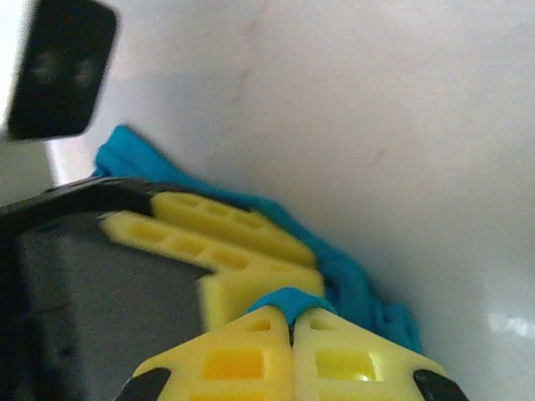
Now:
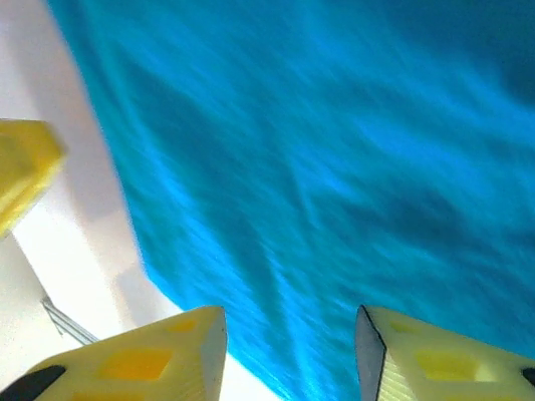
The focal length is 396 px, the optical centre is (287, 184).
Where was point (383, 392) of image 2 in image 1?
on the gripper
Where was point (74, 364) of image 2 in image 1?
on the gripper
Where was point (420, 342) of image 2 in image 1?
on the gripper
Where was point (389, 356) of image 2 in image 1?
on the gripper
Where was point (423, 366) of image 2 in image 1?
on the gripper
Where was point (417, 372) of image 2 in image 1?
on the gripper
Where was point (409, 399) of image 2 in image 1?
on the gripper
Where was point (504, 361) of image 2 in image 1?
on the gripper
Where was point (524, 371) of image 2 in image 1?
on the gripper
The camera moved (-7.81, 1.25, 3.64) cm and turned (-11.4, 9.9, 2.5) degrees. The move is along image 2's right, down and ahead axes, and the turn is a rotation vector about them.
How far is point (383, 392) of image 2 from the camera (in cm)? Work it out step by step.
Same point in image 1: it moves with the camera, so can't triangulate
Depth by eye ≈ 7.0 cm
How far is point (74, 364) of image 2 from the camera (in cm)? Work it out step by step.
Same point in image 1: it moves with the camera, so can't triangulate
Depth by eye ≈ 6.4 cm
